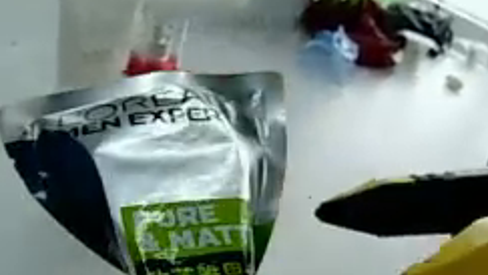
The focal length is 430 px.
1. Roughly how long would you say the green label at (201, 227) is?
It measures roughly 1.2 in.
